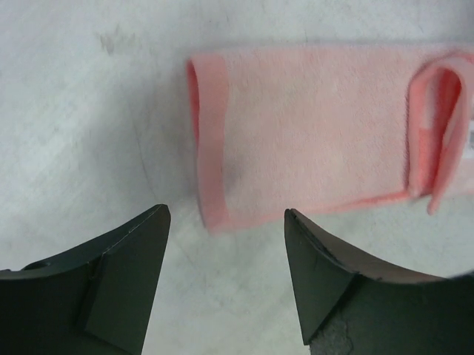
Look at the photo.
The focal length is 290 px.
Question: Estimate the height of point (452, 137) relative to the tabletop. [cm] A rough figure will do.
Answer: 2 cm

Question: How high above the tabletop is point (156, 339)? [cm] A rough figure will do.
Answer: 0 cm

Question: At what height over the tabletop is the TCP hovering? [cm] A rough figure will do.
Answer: 5 cm

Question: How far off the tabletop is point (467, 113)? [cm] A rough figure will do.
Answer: 3 cm

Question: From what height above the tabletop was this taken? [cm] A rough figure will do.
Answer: 18 cm

